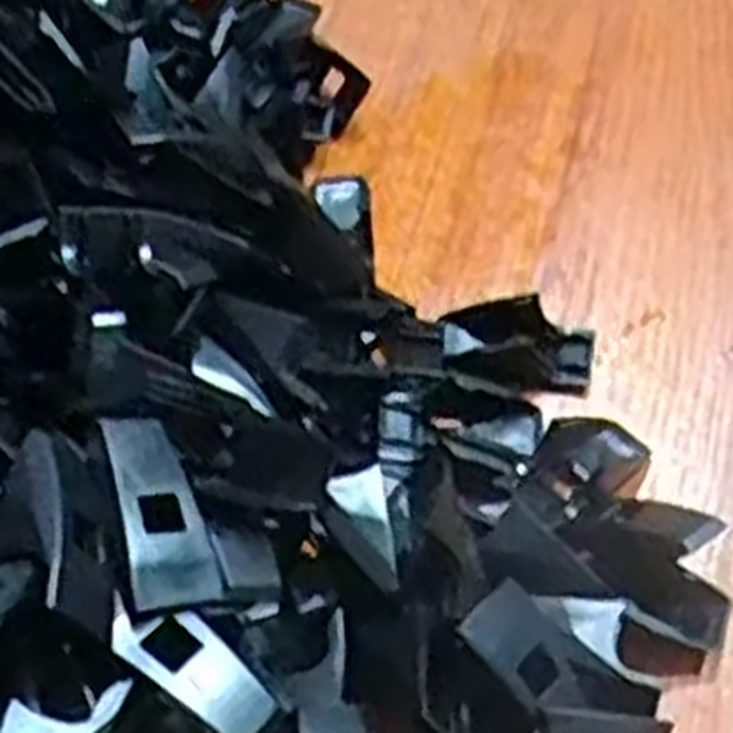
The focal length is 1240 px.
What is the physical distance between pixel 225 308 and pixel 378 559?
71mm

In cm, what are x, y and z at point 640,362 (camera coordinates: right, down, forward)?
(7.2, -0.1, 32.3)

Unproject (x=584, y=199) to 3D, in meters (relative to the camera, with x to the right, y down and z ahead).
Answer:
(0.063, -0.048, 0.360)

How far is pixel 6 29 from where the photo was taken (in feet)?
1.037

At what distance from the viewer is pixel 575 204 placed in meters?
0.360

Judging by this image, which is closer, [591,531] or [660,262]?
[591,531]

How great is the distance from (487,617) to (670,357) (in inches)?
4.33

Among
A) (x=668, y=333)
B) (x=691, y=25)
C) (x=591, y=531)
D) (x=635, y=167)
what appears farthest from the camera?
(x=691, y=25)

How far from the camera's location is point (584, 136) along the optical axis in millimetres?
378

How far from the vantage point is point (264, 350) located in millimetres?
285

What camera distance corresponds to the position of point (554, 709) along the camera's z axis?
24.4cm

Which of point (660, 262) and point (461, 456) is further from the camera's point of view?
point (660, 262)

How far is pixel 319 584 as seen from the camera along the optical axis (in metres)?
0.267

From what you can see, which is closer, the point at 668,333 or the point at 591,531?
the point at 591,531

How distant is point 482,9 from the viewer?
16.59 inches

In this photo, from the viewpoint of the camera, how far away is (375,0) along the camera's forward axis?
42.7 centimetres

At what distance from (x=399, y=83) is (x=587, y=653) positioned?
209 mm

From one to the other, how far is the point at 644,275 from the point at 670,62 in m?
0.092

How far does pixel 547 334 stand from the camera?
0.325 metres

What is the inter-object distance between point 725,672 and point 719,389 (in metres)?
0.079

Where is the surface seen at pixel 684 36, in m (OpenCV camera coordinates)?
(0.103, -0.107, 0.404)

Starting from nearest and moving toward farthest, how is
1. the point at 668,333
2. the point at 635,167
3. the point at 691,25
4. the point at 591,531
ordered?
the point at 591,531 < the point at 668,333 < the point at 635,167 < the point at 691,25

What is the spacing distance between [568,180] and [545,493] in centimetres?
11.6
